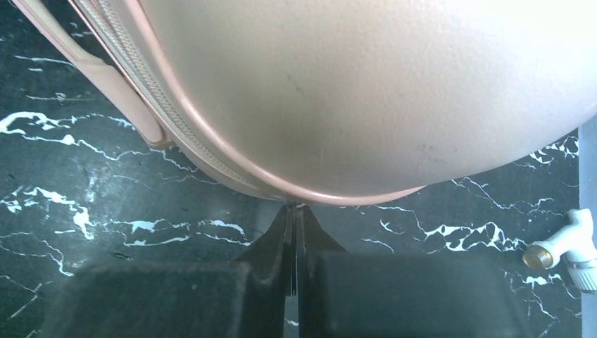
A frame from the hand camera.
the spot at (14, 184) distance to camera	20.1 centimeters
the spot at (39, 194) observed depth	20.4 centimeters
the spot at (582, 316) camera depth	33.9 centimeters
farther of the spot at (531, 162) and the spot at (67, 115)	the spot at (531, 162)
the spot at (144, 258) → the spot at (67, 115) length	11.6 centimeters
